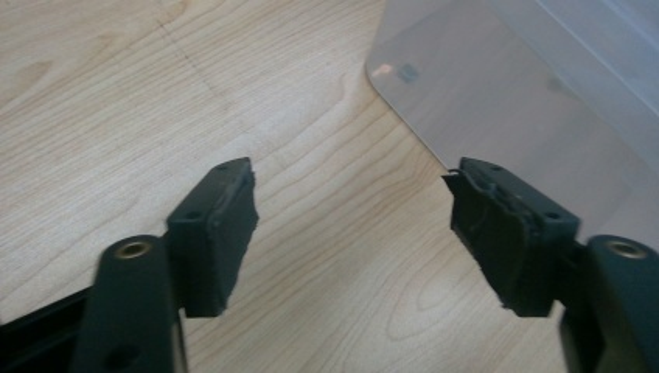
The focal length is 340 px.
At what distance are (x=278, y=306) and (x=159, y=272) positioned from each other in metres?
0.11

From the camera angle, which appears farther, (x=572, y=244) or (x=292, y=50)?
(x=292, y=50)

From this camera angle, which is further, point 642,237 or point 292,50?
point 292,50

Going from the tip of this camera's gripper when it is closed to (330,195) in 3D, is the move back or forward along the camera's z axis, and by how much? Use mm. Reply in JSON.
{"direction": "forward", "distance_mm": 70}

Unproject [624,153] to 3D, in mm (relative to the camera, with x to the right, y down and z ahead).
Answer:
(96, -11, 109)

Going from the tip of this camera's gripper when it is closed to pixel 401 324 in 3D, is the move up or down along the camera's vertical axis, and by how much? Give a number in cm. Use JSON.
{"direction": "down", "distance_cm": 6.6}

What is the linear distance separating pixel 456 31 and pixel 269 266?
13.5cm

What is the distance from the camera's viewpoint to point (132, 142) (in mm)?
176

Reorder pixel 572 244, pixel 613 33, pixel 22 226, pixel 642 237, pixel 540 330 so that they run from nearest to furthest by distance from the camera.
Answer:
1. pixel 572 244
2. pixel 613 33
3. pixel 642 237
4. pixel 22 226
5. pixel 540 330

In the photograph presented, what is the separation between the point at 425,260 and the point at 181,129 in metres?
0.15

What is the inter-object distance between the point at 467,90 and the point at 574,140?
0.05m

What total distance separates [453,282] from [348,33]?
0.16 metres

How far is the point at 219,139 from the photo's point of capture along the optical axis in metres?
0.18

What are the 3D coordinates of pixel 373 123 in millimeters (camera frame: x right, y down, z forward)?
(26, -37, 200)

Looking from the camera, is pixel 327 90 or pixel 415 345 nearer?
pixel 415 345

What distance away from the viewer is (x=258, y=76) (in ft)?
0.65

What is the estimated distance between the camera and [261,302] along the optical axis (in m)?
0.16

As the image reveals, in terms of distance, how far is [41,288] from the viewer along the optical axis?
0.15 m

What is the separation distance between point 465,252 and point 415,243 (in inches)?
1.12

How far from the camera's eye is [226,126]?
7.32 inches

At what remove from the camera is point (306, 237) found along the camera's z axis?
17.3 cm

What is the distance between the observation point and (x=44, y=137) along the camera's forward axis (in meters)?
0.17

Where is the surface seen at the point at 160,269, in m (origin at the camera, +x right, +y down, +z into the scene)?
(-0.032, 0.016, 0.064)

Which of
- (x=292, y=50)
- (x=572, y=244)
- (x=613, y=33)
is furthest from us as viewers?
(x=292, y=50)

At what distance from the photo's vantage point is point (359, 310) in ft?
0.54

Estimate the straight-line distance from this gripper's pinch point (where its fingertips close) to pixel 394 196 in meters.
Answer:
0.08

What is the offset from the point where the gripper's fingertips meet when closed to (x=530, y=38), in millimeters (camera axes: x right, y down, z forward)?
(57, -52, 0)
